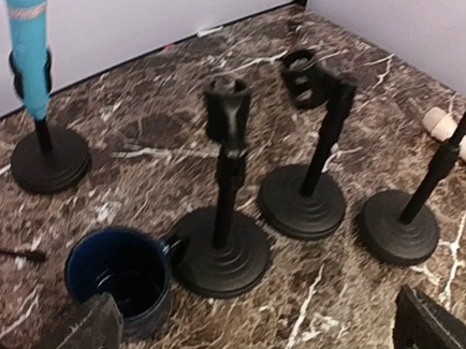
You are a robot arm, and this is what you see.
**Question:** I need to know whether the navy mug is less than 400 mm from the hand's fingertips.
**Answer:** yes

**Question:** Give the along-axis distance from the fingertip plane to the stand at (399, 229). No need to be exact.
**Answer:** Close to 261 mm.

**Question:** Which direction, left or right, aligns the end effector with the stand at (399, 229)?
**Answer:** Should be right.

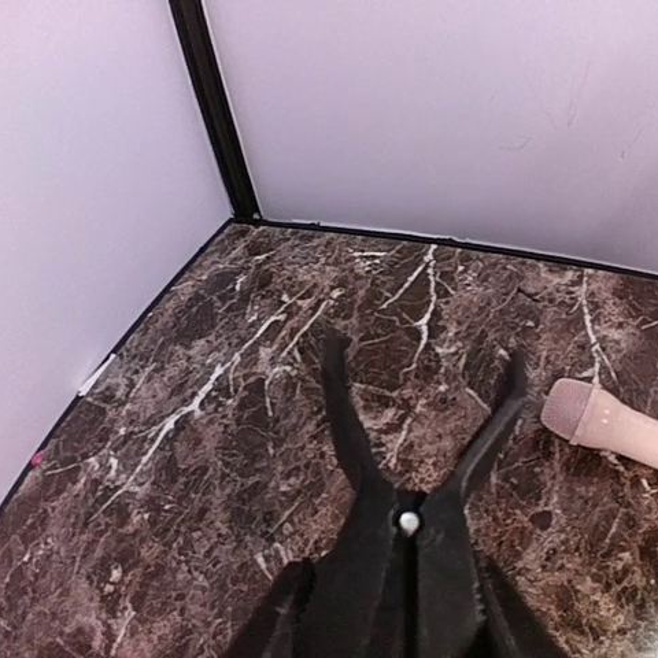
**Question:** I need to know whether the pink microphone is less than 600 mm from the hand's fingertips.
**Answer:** yes

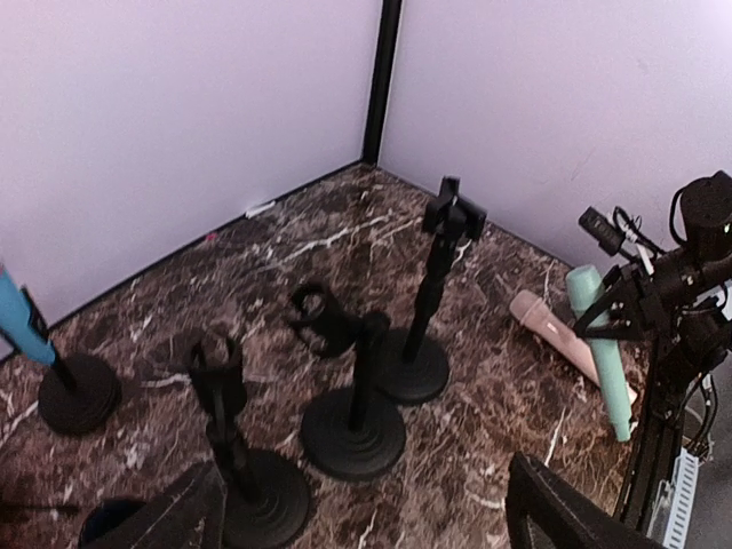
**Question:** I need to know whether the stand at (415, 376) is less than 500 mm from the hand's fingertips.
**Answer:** yes

